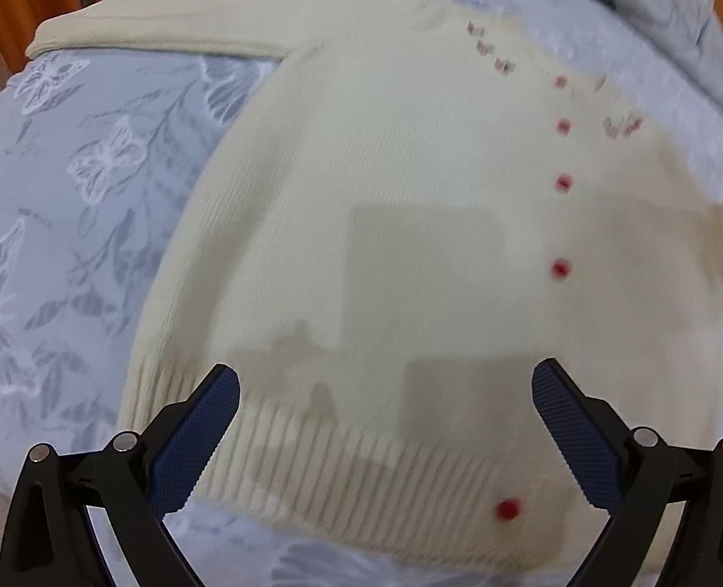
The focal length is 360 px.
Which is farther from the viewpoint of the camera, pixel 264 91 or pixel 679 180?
pixel 679 180

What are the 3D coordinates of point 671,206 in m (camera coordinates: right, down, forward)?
(0.353, -0.090, 0.290)

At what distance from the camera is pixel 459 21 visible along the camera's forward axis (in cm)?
33.4

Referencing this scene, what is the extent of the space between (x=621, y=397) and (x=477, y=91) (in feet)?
0.96

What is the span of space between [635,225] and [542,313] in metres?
0.17

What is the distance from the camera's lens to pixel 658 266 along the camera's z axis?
0.25 meters

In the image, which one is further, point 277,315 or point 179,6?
point 179,6

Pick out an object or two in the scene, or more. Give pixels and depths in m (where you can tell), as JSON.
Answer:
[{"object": "pale blue butterfly-print cover", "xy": [62, 206]}, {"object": "cream knit cardigan", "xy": [384, 206], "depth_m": 0.228}]

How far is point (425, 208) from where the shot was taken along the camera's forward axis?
231 millimetres

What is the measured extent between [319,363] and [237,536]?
0.368 ft

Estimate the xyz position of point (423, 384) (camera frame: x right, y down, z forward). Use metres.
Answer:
(0.033, 0.049, 0.189)

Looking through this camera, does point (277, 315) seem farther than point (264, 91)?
No

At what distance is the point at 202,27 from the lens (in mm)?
261

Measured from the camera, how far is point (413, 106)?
265mm

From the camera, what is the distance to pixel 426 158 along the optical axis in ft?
0.81

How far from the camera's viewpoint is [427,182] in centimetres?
23.9

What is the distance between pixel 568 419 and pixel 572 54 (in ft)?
1.76

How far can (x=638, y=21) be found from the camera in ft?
1.69
